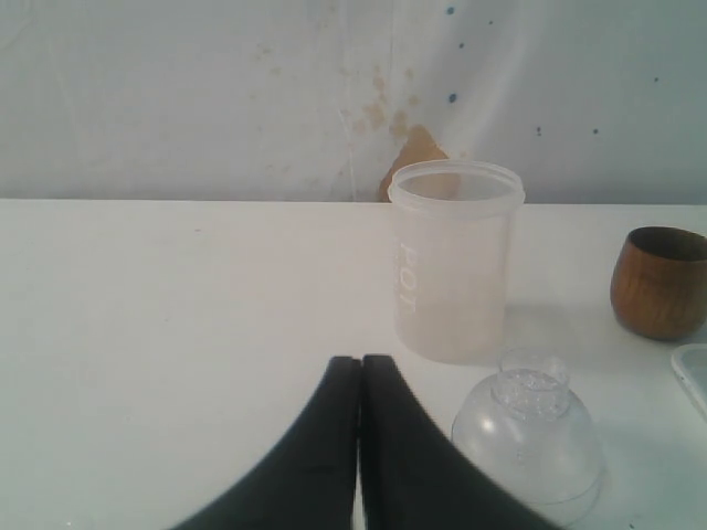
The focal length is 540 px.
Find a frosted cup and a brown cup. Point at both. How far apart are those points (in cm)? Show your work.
Frosted cup: pixel (455, 274), depth: about 39.3 cm
Brown cup: pixel (662, 283), depth: about 42.1 cm
Gap in the image plane: about 16.3 cm
Depth gap = 42.1 - 39.3 = 2.8 cm
Distance = sqrt(gap in the image plane^2 + depth gap^2) = sqrt(16.3^2 + 2.8^2) = 16.5 cm
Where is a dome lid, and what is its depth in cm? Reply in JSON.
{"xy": [530, 433], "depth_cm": 30.1}
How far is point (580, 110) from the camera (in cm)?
70.0
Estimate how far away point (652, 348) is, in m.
0.446
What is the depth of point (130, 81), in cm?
72.2
